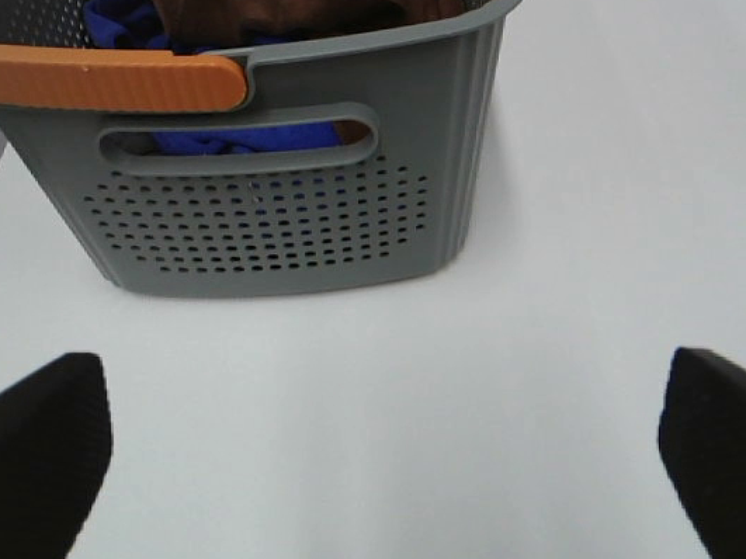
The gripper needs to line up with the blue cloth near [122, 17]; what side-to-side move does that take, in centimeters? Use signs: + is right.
-17.4

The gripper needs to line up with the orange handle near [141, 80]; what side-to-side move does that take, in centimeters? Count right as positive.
-9.1

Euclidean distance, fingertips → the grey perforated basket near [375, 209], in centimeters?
23.7

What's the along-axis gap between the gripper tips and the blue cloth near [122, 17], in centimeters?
39.5

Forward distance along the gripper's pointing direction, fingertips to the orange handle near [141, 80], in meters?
0.165

